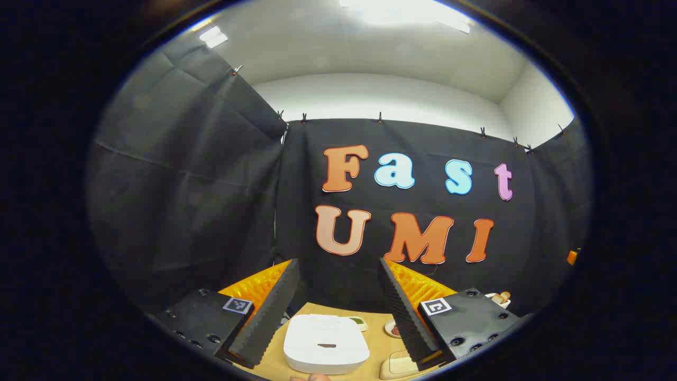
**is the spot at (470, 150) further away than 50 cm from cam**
yes

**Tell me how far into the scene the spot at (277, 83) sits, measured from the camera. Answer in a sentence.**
It's 162.1 cm away.

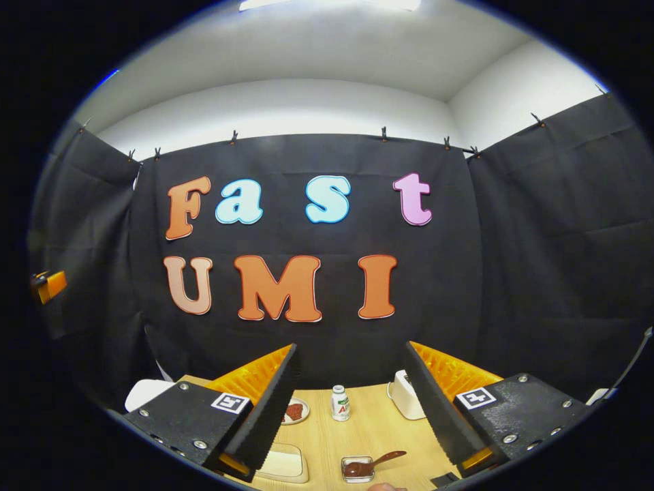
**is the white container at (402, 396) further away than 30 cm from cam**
yes

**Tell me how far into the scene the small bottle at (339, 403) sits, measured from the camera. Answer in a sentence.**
It's 49.9 cm away.

